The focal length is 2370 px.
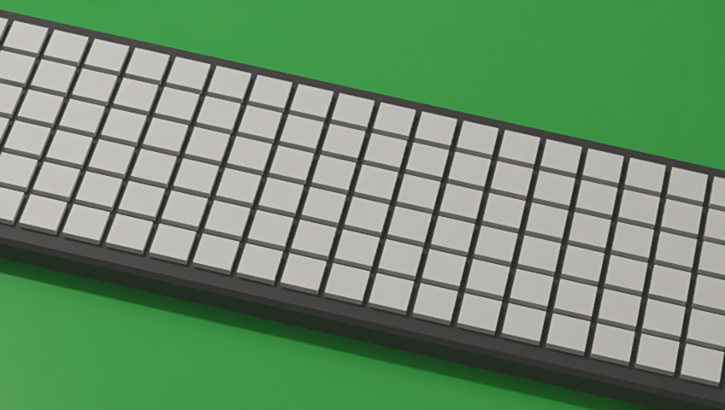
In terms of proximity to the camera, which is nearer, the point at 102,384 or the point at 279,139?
the point at 102,384

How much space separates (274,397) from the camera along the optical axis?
979mm

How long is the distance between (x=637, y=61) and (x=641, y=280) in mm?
146

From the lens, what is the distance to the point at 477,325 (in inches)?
38.94

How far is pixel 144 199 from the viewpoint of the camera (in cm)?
101.7

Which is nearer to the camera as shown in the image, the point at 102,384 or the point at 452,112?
the point at 102,384

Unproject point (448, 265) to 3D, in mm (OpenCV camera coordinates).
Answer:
(37, 26, 1008)

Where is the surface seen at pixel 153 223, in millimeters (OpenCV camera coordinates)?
(-89, 8, 1013)

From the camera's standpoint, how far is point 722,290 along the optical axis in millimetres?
1011

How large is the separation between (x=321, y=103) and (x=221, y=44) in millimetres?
70

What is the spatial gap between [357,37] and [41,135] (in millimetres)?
165

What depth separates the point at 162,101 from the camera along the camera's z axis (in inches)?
41.46

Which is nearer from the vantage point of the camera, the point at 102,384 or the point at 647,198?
the point at 102,384

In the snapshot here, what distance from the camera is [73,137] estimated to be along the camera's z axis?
1035mm

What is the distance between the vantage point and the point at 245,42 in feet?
3.623

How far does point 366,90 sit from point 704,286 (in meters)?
0.178

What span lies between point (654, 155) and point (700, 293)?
0.080 meters

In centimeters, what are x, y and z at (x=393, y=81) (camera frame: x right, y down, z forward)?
(1.4, -5.7, 109.6)

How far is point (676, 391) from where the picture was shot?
980 mm

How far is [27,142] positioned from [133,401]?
0.439ft

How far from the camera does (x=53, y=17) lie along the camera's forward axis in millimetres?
1104
